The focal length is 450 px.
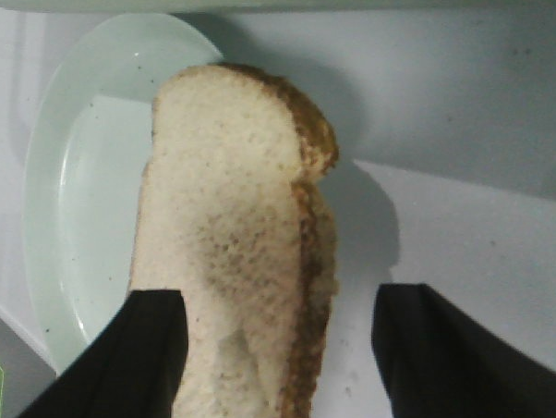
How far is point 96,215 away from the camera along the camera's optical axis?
0.245 m

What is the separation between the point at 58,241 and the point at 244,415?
6.85 inches

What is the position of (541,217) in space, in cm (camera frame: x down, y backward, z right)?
(0.2, -12.2, 6.9)

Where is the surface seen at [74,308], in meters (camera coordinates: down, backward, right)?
(0.055, -0.252, -0.113)

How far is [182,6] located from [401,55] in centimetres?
7.2

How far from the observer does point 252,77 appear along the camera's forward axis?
0.437 feet

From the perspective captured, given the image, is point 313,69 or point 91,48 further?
point 91,48

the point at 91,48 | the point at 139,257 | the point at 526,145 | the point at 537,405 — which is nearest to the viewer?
the point at 537,405

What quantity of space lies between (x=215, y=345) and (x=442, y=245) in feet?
0.249

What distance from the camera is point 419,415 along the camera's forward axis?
0.082 meters

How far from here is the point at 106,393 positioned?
0.075 metres

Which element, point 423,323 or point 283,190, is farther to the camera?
point 283,190

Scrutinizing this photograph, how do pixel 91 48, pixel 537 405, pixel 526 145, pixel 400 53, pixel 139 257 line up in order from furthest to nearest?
pixel 91 48
pixel 139 257
pixel 400 53
pixel 526 145
pixel 537 405

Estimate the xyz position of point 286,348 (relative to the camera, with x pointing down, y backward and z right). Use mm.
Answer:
(38, -126, 2)

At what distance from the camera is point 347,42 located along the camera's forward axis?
0.155 m

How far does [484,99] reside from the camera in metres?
0.129

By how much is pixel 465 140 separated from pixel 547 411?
86 mm

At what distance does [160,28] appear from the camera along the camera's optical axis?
17.9cm

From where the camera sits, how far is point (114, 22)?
0.640 feet

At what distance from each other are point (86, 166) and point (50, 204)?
0.032 m

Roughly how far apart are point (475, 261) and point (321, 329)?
0.048 meters

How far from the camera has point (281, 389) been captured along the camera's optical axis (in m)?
0.127

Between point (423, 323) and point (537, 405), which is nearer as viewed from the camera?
point (537, 405)
